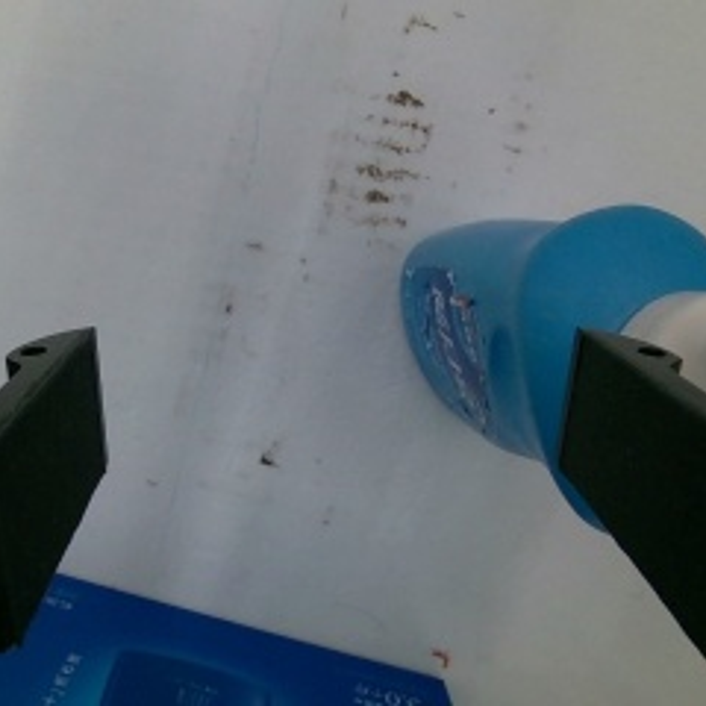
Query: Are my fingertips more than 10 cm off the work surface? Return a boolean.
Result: true
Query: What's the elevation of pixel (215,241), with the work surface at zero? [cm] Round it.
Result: 0 cm
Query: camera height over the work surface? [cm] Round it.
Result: 31 cm
